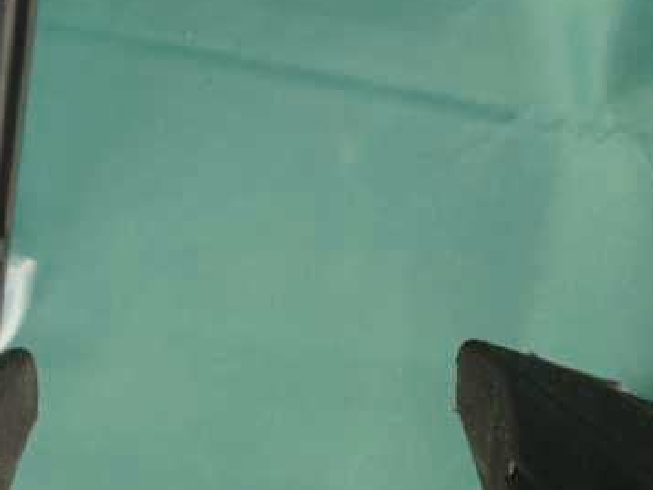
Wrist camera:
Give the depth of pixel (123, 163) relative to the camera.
approximately 36.6 cm
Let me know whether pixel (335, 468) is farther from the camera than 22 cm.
yes
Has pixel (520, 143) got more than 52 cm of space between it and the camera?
no
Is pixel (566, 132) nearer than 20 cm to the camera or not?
no
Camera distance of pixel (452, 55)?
approximately 36.0 cm
